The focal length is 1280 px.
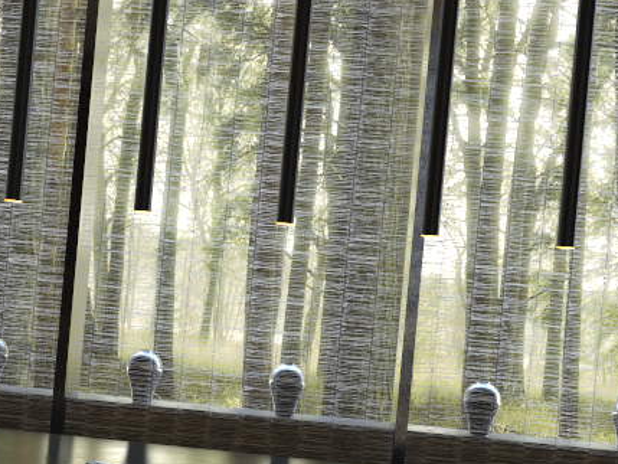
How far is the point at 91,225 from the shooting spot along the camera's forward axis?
5836 millimetres

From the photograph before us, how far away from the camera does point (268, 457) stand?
492cm

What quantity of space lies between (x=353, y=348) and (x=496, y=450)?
1295 centimetres

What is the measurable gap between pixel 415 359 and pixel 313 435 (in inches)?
512

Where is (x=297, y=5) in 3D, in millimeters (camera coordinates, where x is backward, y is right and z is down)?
(-4398, -43, -772)

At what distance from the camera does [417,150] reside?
226 inches

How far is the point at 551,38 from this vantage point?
5631 mm

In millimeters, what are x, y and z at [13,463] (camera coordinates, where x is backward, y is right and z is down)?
(-4149, -980, 768)

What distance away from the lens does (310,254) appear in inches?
220

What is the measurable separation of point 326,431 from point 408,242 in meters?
0.90

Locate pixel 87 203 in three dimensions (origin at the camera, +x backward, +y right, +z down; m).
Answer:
(-5.61, -0.98, -0.12)

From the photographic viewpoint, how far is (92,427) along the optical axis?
5.57 meters

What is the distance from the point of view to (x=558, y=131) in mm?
18599

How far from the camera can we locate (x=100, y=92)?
5.63 metres

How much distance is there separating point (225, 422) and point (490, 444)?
3.78 feet

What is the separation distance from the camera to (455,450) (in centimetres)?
555
